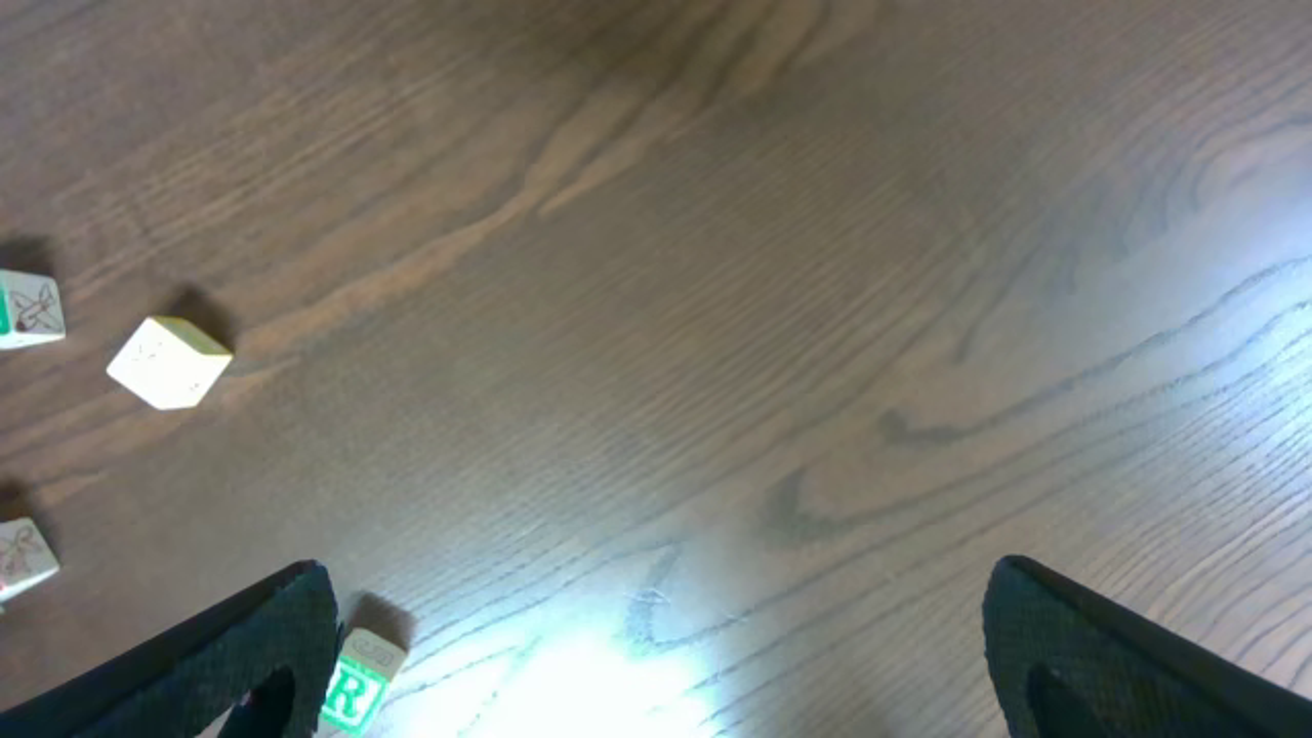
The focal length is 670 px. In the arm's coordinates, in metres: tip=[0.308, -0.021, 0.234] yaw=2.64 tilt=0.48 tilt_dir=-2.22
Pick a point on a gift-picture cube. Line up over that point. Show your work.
Gift-picture cube: at (33, 331)
Going straight down, the gripper lands at: (613, 454)
Error right in the picture ≈ -0.263 m
Error up in the picture ≈ 0.056 m
Picture right, in the arm's axes = (cos(yaw), sin(yaw)) = (cos(2.64), sin(2.64)) = (-0.877, 0.481)
Picture up, in the arm's axes = (-sin(yaw), cos(yaw)) = (-0.481, -0.877)
Move = error right × picture right + error up × picture up = -0.263 × (-0.877, 0.481) + 0.056 × (-0.481, -0.877) = (0.204, -0.176) m
New position = tip + move = (0.308, -0.021) + (0.204, -0.176) = (0.512, -0.197) m
Length of the move = √(0.204² + (-0.176)²) = 0.269 m
Lined up to begin with (within 0.02 m)? 0.269 ≥ 0.02, so no
